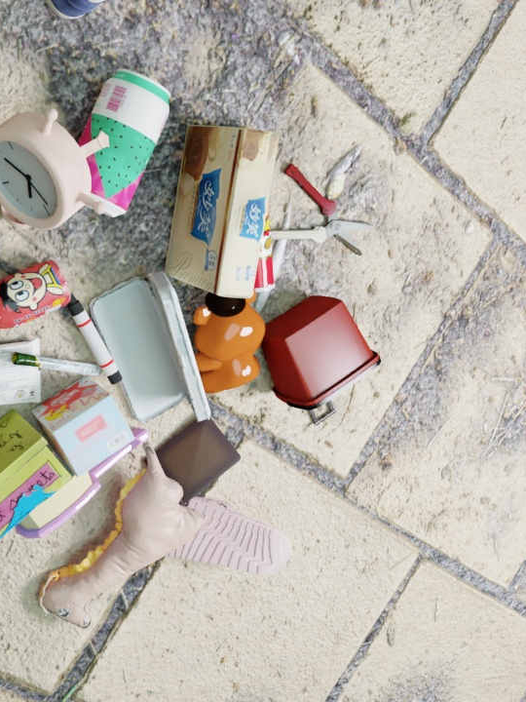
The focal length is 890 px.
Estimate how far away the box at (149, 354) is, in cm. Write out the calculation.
Edges: (154, 272), (199, 421)
True size ≈ 20.9 cm
Size in the image = √((199 − 154)² + (421 − 272)²) = 156 px
Depth = focal length × true size ÷ size in the image = 890 × 20.9 ÷ 156 = 119.2 cm
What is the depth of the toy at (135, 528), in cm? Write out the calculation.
Edges: (174, 480), (68, 622)
True size ≈ 25.0 cm
Size in the image = √((174 − 68)² + (622 − 480)²) = 177 px
Depth = focal length × true size ÷ size in the image = 890 × 25.0 ÷ 177 = 125.7 cm
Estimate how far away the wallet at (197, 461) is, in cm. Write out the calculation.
Edges: (167, 476), (223, 434)
True size ≈ 10.3 cm
Size in the image = √((223 − 167)² + (476 − 434)²) = 70 px
Depth = focal length × true size ÷ size in the image = 890 × 10.3 ÷ 70 = 131.0 cm
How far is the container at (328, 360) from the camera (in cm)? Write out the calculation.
Edges: (270, 321), (332, 413)
True size ≈ 16.4 cm
Size in the image = √((332 − 270)² + (413 − 321)²) = 111 px
Depth = focal length × true size ÷ size in the image = 890 × 16.4 ÷ 111 = 131.5 cm
